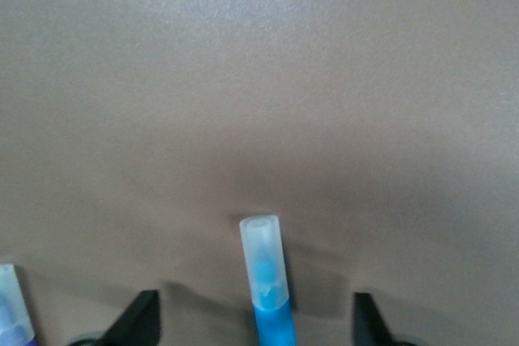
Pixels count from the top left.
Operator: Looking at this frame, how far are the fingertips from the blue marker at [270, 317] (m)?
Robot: 0.014 meters.
